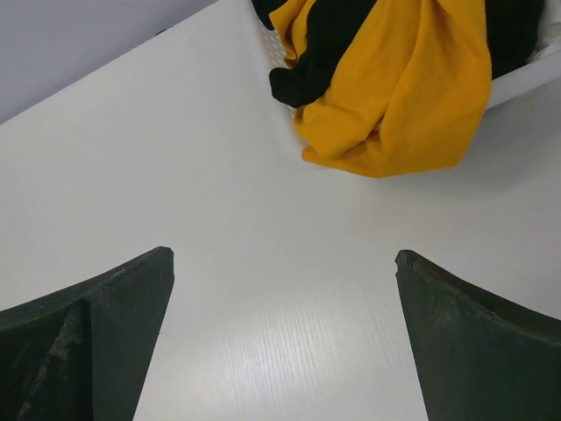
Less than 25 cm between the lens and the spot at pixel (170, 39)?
Nope.
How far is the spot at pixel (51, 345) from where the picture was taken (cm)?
8 cm.
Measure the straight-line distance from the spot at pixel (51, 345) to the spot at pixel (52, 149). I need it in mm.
598 mm.
